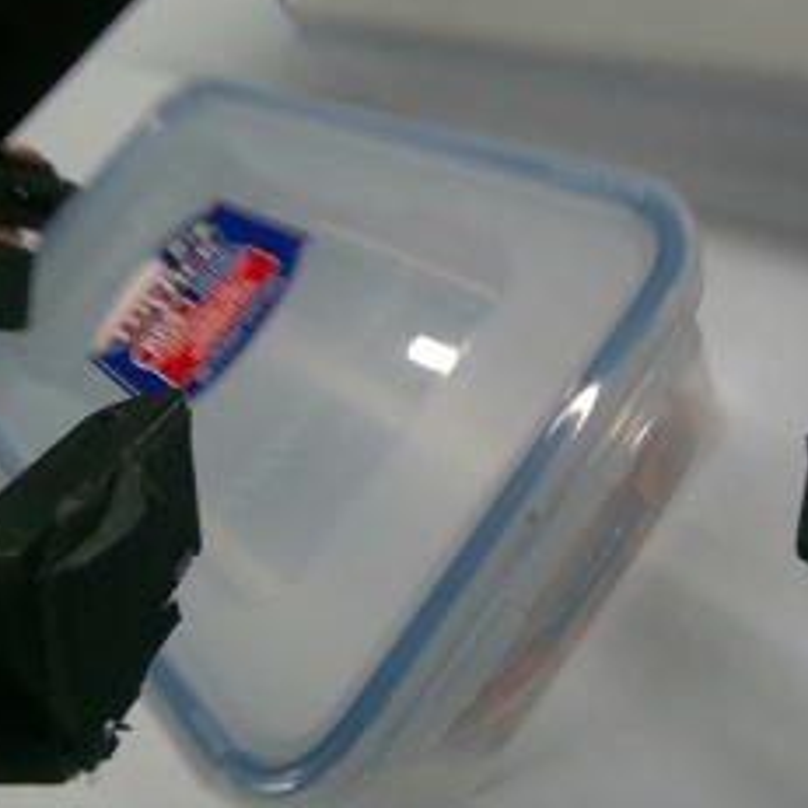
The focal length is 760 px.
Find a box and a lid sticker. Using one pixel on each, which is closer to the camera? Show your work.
Box: at (404, 292), depth ≈ 14.7 cm
Lid sticker: at (201, 299), depth ≈ 17.4 cm
Comparison: 14.7 < 17.4
Answer: box
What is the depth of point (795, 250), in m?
0.193
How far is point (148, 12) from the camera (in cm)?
46.2
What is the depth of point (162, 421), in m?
0.087
